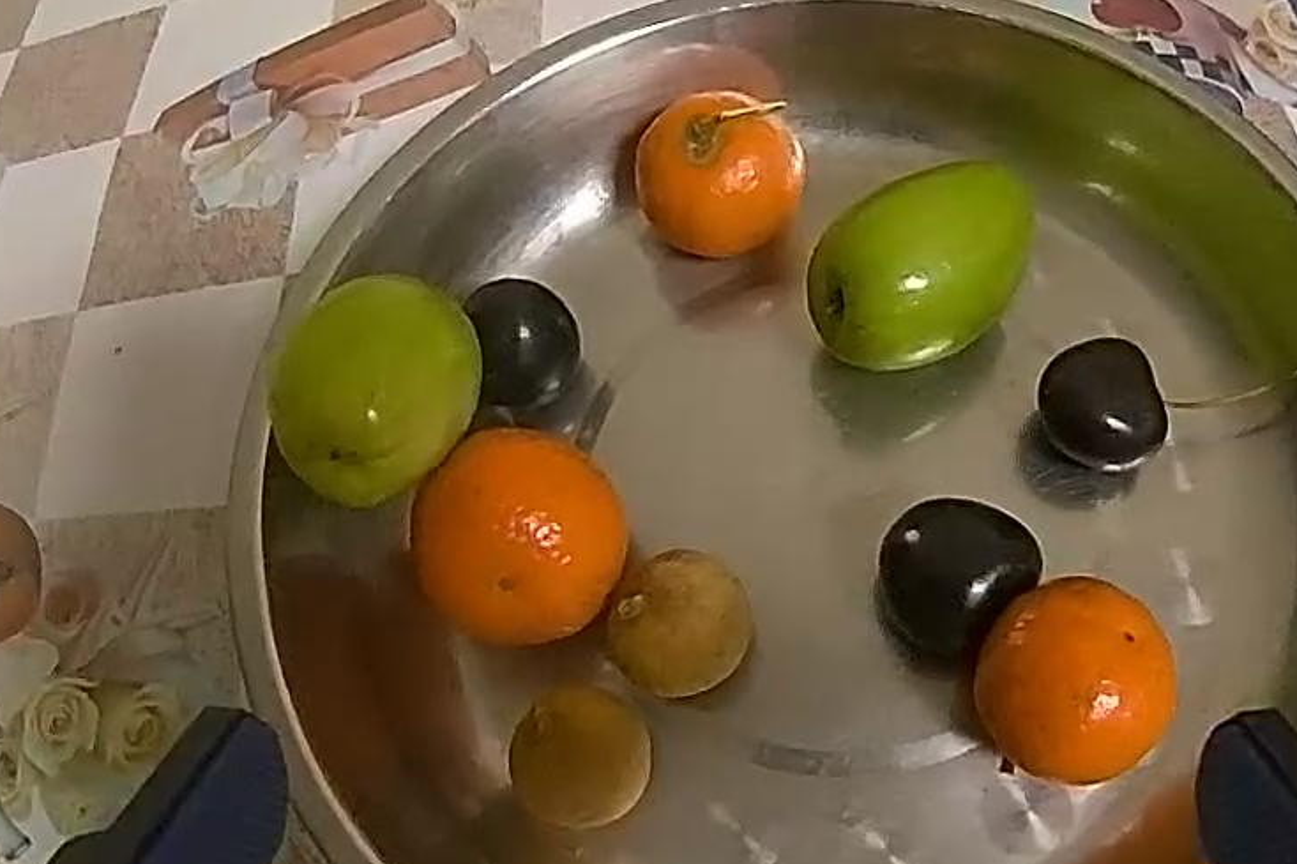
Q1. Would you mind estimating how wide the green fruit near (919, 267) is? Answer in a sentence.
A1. It's about 1.4in across.

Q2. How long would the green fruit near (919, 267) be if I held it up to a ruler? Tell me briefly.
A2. around 2.0in

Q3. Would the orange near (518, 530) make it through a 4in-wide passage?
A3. yes

